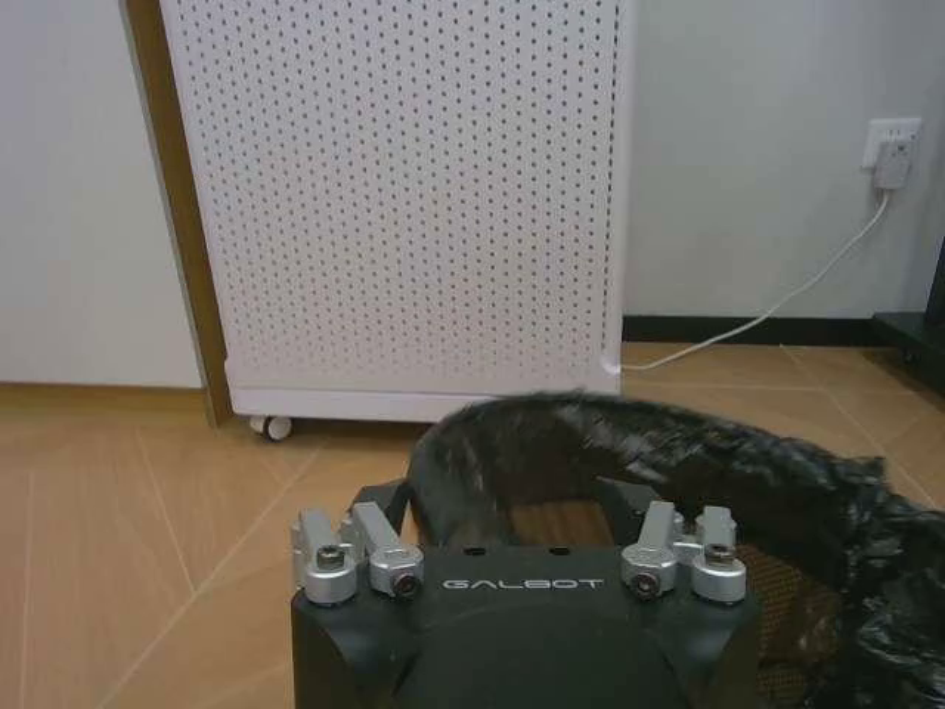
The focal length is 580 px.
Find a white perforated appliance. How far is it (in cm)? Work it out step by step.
Position in the image: (411, 163)
Endpoints: (201, 210), (626, 210)
Span in the image = 626 - 201 = 425 px
True span ≈ 53.5 cm
Depth = focal length · true span / span in the image = 580 · 53.5 / 425 = 73.0 cm
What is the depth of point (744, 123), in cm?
107.6
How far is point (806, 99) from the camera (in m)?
1.044
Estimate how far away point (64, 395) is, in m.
1.008
